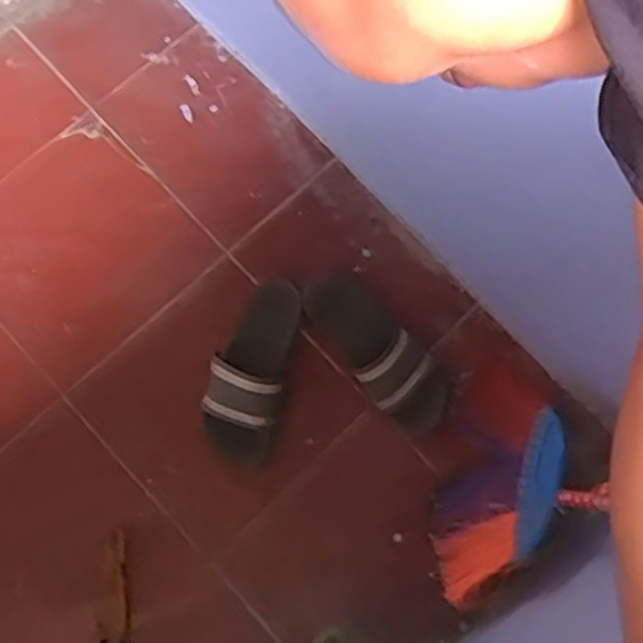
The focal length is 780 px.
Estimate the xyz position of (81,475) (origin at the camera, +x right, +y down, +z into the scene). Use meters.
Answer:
(-0.349, 0.224, 1.148)

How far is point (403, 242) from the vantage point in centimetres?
121.0

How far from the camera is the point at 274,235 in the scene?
1.225 metres

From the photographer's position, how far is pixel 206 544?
44.50 inches

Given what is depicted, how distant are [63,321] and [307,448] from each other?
43.7 centimetres

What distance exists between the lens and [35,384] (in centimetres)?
121.7

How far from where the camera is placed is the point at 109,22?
125.7 centimetres

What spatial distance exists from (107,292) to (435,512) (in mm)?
612

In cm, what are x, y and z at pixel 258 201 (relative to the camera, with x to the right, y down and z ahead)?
(-10.1, -19.3, 124.7)

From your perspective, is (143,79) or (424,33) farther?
(143,79)

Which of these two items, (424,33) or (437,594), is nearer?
(424,33)

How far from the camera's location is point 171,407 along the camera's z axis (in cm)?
118.5

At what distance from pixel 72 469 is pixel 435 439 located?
1.738 feet

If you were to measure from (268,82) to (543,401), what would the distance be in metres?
0.660

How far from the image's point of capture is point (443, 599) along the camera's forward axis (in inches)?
44.03

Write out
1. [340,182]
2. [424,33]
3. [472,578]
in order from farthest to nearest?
1. [340,182]
2. [472,578]
3. [424,33]

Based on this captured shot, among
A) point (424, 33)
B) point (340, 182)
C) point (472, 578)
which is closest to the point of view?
point (424, 33)

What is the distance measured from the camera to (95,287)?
4.103 ft

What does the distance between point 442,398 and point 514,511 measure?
18.6 cm

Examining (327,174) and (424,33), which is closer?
(424,33)

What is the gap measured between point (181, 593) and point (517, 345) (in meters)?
0.608

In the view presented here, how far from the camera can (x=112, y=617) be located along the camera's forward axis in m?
1.093

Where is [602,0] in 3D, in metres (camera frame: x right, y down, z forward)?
(0.079, -0.090, 0.215)
